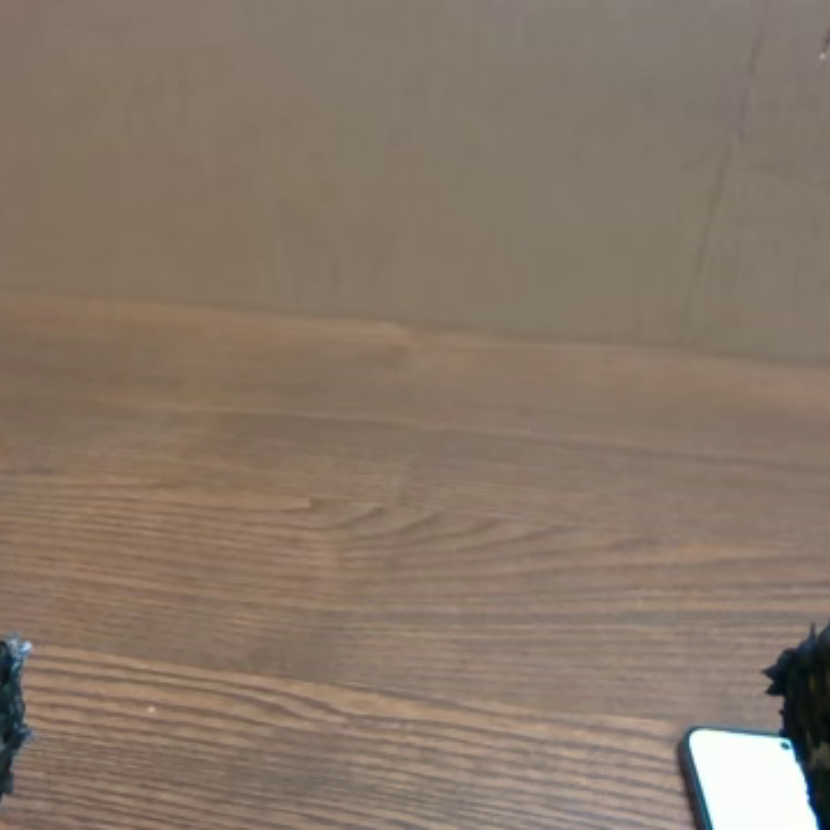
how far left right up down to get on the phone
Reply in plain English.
For a straight-on approach to the phone, shift the end effector 134 millimeters right and 168 millimeters down.
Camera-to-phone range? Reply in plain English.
The camera depth at the phone is 276 millimeters.
